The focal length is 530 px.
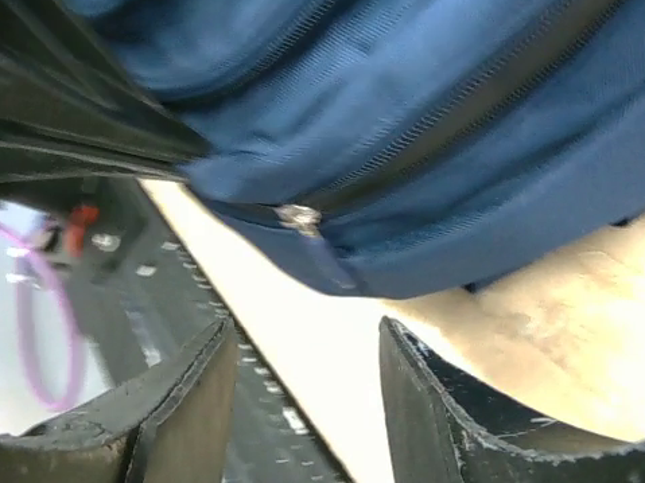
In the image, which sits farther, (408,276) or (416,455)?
(408,276)

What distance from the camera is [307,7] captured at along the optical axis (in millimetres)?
158

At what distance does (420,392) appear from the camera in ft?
0.30

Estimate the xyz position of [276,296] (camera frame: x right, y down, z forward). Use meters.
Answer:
(-0.028, 0.033, 0.317)

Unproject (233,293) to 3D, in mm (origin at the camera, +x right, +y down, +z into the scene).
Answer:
(-57, 34, 338)

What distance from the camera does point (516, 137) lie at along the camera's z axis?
15.7cm

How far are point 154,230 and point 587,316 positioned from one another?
301mm

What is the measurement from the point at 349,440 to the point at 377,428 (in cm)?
1.8

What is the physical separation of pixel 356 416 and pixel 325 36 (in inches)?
7.23

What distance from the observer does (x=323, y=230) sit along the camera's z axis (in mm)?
179

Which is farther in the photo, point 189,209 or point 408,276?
point 189,209

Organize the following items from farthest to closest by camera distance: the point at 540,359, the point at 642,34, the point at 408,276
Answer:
the point at 540,359 → the point at 408,276 → the point at 642,34

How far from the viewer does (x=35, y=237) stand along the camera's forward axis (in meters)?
0.49

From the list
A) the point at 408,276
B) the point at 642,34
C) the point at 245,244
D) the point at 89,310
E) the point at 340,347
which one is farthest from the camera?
the point at 89,310

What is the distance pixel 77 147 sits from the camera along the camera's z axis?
161mm

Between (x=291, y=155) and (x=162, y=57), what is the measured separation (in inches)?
2.64

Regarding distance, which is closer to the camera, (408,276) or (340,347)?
(408,276)

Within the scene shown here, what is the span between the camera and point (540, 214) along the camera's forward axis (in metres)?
0.17

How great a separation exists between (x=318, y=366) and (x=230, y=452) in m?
0.07

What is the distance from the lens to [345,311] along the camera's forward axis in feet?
0.94

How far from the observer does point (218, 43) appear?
17.6cm

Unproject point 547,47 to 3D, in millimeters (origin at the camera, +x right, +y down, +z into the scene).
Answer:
(58, -50, 139)

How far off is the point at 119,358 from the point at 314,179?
28.2cm
